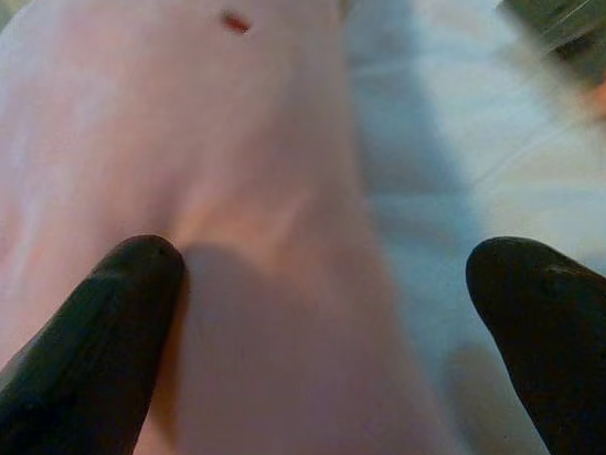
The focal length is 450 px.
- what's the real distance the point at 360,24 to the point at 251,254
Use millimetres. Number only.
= 177
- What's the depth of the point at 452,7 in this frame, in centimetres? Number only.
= 19.3
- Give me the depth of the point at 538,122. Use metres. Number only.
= 0.149
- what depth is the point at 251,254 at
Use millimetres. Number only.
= 100
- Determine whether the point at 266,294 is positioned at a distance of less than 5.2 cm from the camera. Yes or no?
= no
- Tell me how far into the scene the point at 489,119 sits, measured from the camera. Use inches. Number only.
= 6.4
